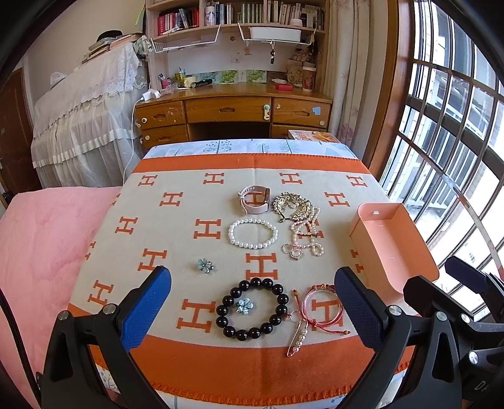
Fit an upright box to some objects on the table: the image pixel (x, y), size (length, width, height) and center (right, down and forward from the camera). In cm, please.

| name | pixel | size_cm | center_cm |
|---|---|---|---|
| blue flower earring | [244, 305] | [2.0, 1.6, 1.5] | [-0.8, 12.9, 21.9] |

